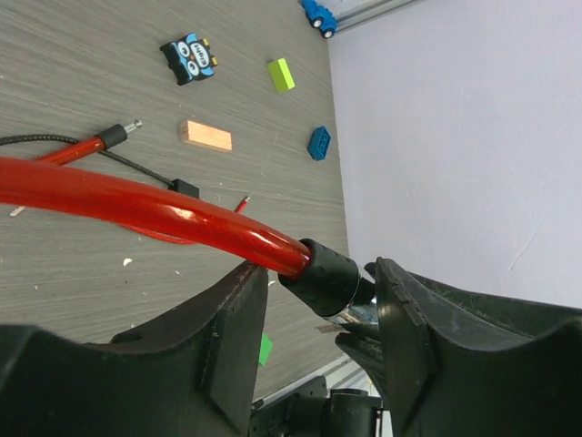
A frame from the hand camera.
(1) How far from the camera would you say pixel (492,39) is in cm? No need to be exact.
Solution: about 73 cm
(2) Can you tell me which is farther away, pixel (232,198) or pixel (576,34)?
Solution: pixel (576,34)
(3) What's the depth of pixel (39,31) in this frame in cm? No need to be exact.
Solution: about 37 cm
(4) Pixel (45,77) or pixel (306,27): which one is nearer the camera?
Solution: pixel (45,77)
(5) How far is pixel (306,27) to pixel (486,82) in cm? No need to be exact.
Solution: about 38 cm
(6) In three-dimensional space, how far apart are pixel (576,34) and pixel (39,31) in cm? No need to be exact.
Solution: about 80 cm
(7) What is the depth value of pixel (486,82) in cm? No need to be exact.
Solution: about 73 cm
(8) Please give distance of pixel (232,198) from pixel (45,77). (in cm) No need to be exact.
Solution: about 25 cm
